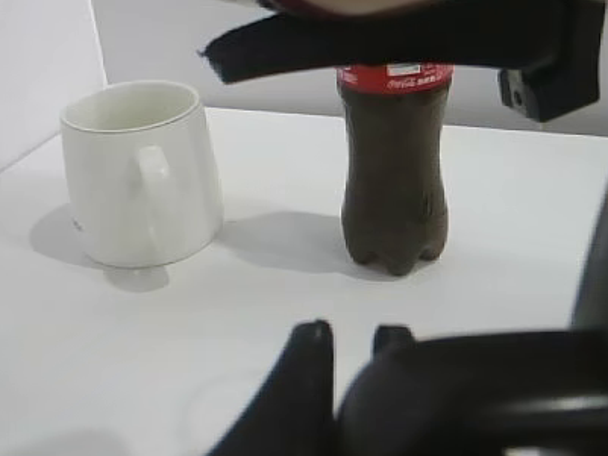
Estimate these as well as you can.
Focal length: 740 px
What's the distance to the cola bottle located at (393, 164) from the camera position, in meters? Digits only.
0.402
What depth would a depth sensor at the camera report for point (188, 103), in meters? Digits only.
0.471
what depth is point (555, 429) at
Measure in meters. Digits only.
0.070
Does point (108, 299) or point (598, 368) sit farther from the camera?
point (108, 299)
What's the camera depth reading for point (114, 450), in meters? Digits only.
0.334
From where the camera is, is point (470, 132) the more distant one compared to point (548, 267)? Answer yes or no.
yes
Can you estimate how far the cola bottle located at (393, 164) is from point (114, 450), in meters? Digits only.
0.196
